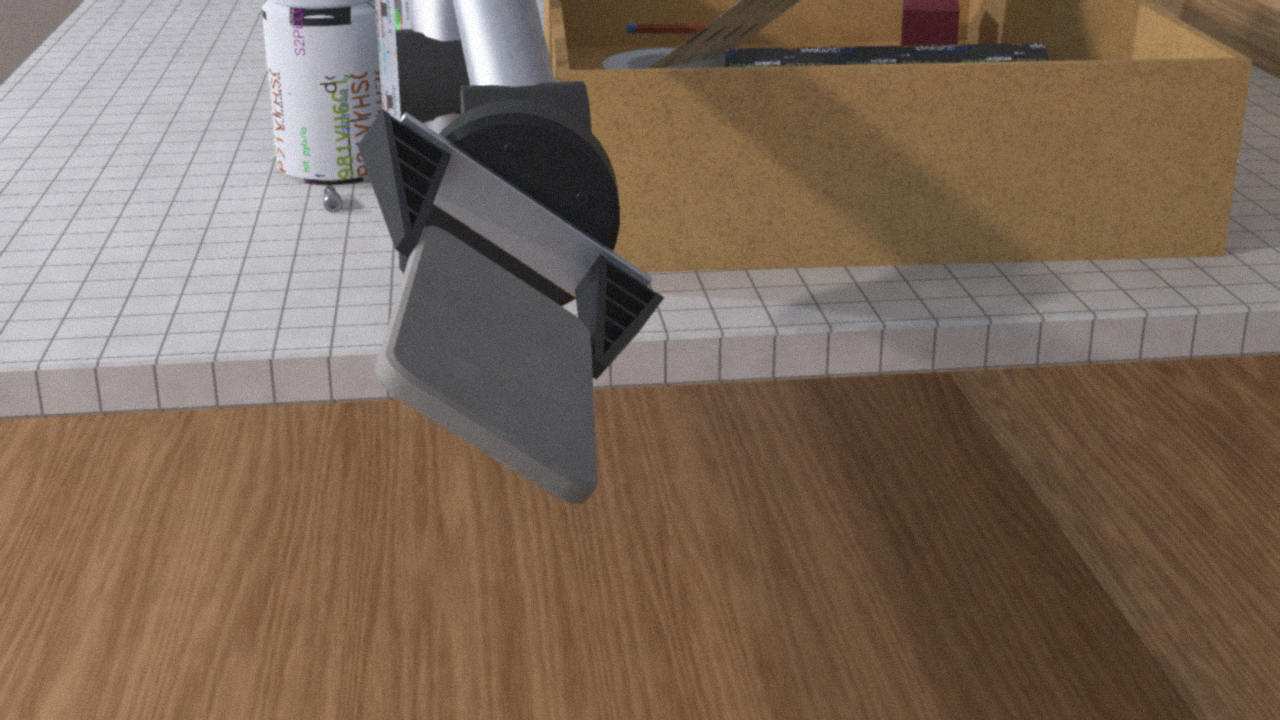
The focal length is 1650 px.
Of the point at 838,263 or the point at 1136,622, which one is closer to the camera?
the point at 838,263

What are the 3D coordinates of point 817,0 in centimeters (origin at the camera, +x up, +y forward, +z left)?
(33.0, 151.4, -16.3)

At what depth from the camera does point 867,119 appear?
0.95m

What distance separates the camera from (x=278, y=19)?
1.09 metres

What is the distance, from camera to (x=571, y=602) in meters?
1.83

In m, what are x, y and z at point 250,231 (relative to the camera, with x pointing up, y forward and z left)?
(0.082, 1.046, 0.247)

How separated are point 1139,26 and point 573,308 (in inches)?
17.99

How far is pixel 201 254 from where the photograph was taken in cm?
100.6

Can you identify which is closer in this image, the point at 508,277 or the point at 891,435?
the point at 508,277

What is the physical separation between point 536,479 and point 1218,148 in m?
0.66

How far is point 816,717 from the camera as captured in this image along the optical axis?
1.64 metres

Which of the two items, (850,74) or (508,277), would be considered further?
(850,74)

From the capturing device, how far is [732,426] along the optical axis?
7.382 feet

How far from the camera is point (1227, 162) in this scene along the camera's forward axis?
0.97 m

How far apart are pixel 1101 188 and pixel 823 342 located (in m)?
0.21

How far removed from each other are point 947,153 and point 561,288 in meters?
0.38

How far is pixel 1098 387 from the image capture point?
1846mm

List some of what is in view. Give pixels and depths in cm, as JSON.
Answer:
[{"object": "cube", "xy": [930, 22], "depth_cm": 143.0}, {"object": "phone", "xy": [494, 365], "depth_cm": 47.7}]
